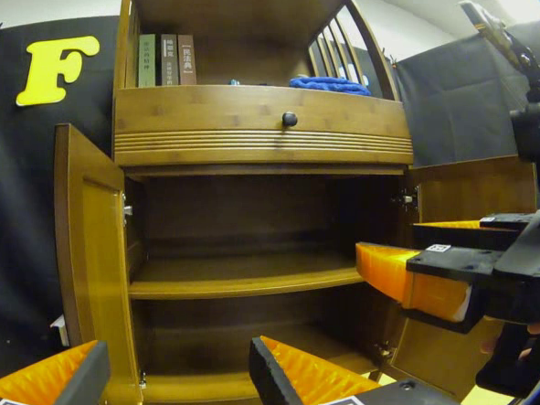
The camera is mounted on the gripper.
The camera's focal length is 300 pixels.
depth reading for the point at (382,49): 134.4 centimeters
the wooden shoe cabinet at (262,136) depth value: 47.5 centimeters
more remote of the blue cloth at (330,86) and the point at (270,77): the point at (270,77)
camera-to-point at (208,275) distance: 54.5 centimeters
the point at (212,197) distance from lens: 78.0 centimeters
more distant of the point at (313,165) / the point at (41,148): the point at (41,148)
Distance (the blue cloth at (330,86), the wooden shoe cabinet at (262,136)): 27.3 centimeters
